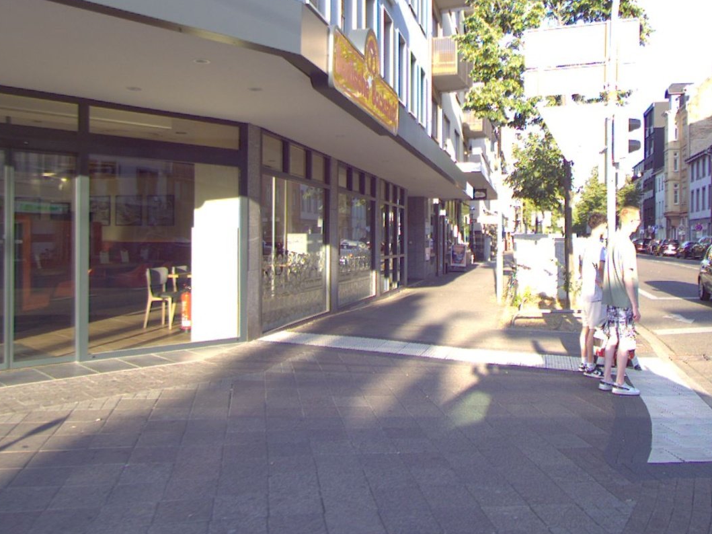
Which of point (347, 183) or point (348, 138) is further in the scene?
point (347, 183)

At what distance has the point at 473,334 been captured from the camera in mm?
9786

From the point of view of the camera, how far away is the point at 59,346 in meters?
7.60

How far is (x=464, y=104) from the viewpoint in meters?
13.5

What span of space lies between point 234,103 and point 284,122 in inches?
54.1

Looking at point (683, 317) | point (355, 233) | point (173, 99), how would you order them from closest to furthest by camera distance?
point (173, 99) → point (683, 317) → point (355, 233)

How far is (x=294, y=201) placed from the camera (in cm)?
1196

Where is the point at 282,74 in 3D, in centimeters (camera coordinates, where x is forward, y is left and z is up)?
(619, 68, 172)

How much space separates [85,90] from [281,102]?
2.01m

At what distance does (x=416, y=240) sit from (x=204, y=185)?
1419 cm

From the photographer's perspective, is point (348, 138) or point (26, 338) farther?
point (348, 138)

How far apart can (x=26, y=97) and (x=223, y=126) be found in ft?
7.28

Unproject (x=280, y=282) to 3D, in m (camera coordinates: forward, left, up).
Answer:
(9.70, 1.07, -0.21)

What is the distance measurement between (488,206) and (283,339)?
47058 mm

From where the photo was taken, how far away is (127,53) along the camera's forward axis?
5.64 m

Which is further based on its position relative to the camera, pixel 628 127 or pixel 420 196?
pixel 420 196

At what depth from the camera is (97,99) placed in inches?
284

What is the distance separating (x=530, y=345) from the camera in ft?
29.0

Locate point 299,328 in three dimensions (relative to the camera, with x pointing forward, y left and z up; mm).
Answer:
(9364, 772, -817)

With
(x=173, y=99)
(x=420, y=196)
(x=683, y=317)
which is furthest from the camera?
(x=420, y=196)

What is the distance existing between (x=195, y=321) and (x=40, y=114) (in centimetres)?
307

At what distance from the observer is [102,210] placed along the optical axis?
55.3 feet

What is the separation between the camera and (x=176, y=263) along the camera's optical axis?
1038cm
